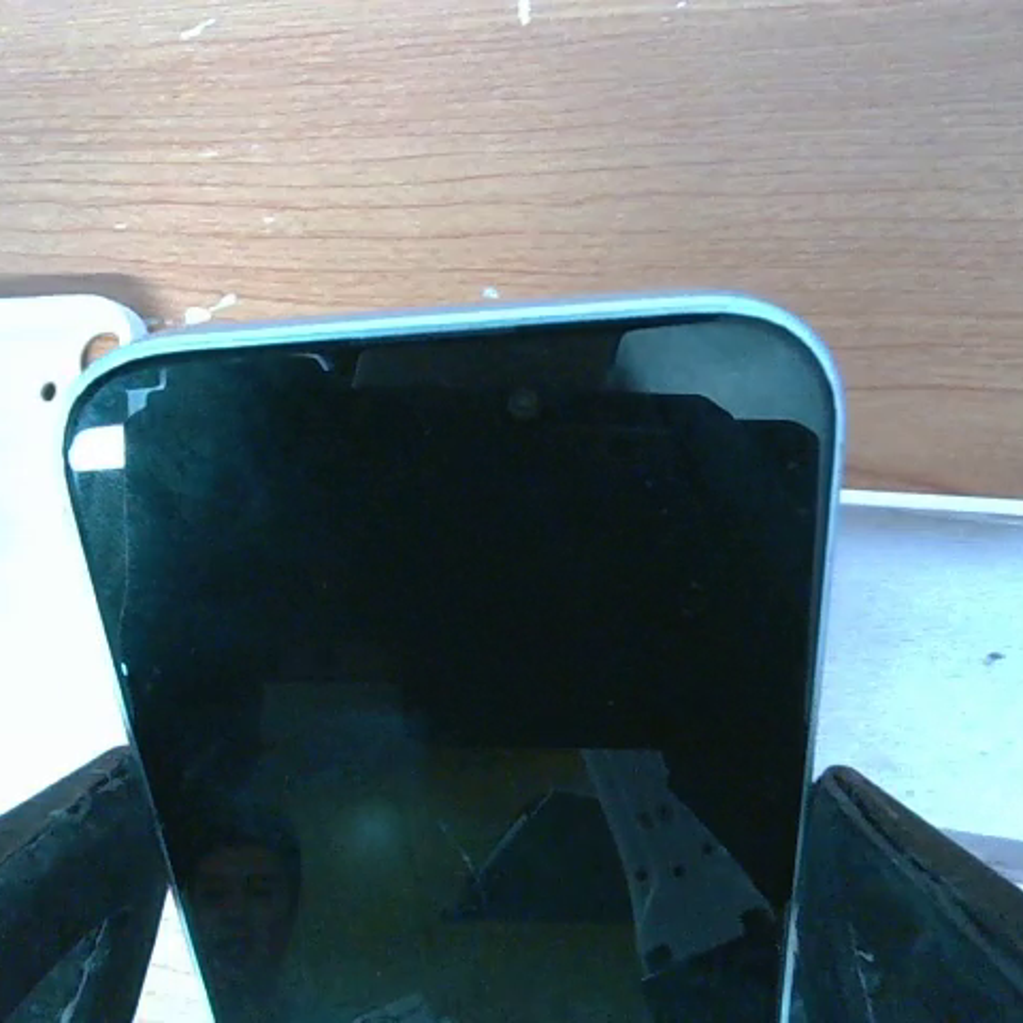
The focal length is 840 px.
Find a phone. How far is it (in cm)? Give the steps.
Pixel: (459, 587)
Edges: (117, 662), (816, 657)
Span in pixels = √((816 - 117)² + (662 - 657)²) = 699 px
Physical span ≈ 6.9 cm
Depth = focal length · physical span / span in pixels = 840 · 6.9 / 699 = 8.3 cm
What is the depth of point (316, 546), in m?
0.079
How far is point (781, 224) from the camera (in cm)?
18.5
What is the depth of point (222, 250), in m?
0.225
